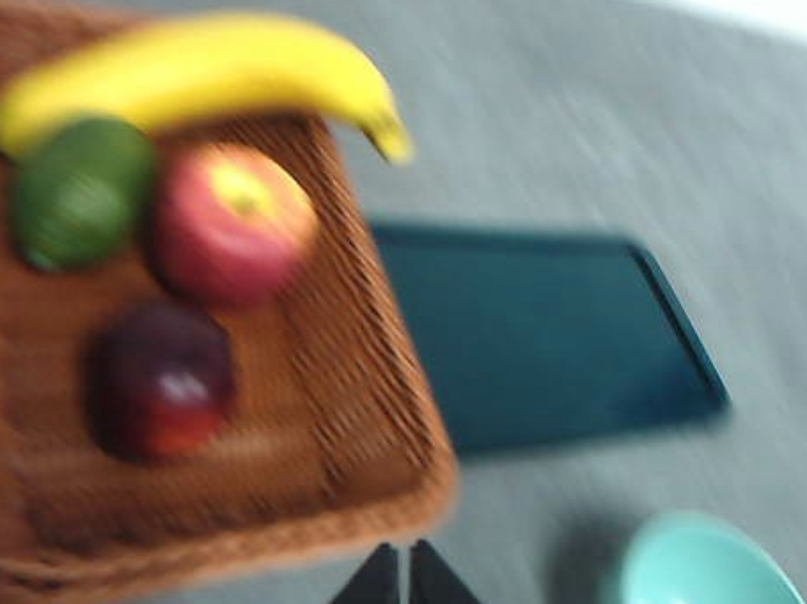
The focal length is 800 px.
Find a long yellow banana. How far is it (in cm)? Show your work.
Location: (162, 75)
Edges: (10, 83), (389, 88)
Span in pixels = sqrt((389 - 10)^2 + (88 - 83)^2) = 379 px
True span ≈ 18.8 cm
Depth = focal length * true span / span in pixels = 800 * 18.8 / 379 = 39.7 cm
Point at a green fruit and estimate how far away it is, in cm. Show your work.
Location: (82, 186)
Edges: (41, 269), (117, 118)
Span in pixels = sqrt((117 - 41)^2 + (269 - 118)^2) = 169 px
True span ≈ 7.6 cm
Depth = focal length * true span / span in pixels = 800 * 7.6 / 169 = 36.0 cm
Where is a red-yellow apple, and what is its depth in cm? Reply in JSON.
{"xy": [236, 220], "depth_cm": 35.0}
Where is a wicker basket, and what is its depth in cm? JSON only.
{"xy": [330, 461], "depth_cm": 38.0}
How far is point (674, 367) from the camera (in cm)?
55.3
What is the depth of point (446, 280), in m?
0.498
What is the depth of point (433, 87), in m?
0.612
